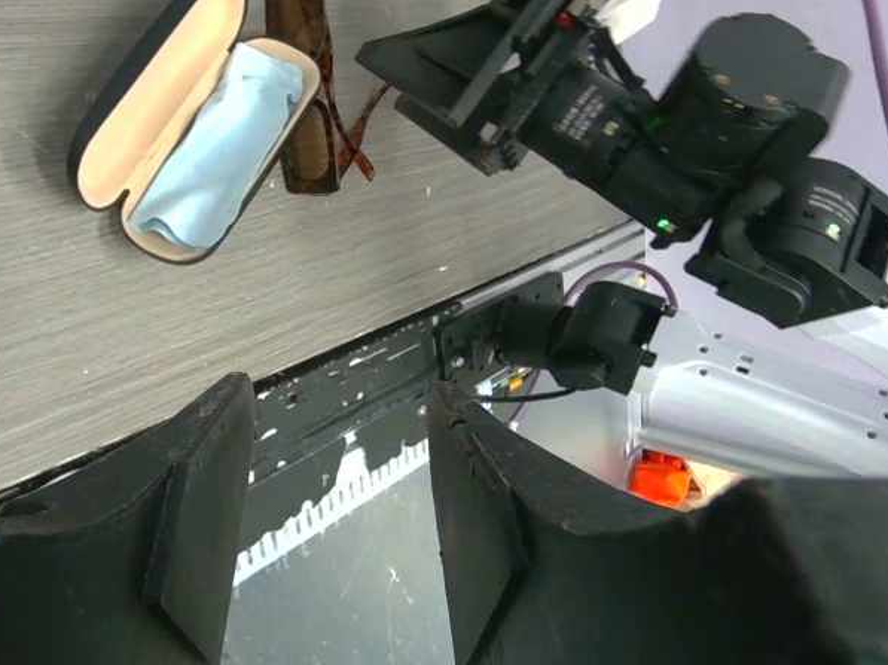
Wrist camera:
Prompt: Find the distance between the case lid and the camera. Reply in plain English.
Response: The z-distance from the camera to the case lid is 34.0 centimeters.

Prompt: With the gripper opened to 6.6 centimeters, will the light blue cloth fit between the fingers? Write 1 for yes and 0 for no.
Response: 1

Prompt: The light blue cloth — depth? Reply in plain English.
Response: Seen from the camera, the light blue cloth lies at a depth of 36.8 centimeters.

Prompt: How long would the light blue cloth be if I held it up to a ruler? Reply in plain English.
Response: End to end, the light blue cloth spans about 13.1 centimeters.

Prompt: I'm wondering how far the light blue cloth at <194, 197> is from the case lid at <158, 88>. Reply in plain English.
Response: The vector from the case lid at <158, 88> to the light blue cloth at <194, 197> has a length of 6.1 centimeters.

